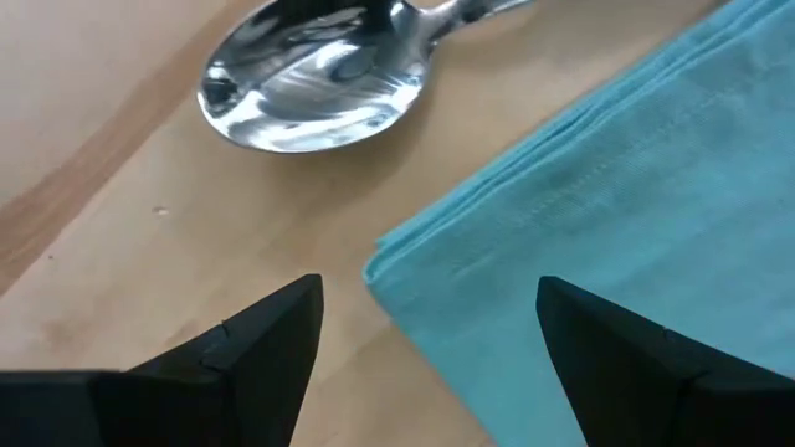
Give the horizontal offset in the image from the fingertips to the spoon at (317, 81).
Left by 3.0 cm.
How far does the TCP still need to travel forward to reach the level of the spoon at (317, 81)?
Approx. 0.5 cm.
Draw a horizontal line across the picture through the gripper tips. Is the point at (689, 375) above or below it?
Below.
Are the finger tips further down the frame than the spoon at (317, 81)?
Yes.
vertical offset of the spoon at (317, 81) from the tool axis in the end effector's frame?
Up by 5.5 cm.
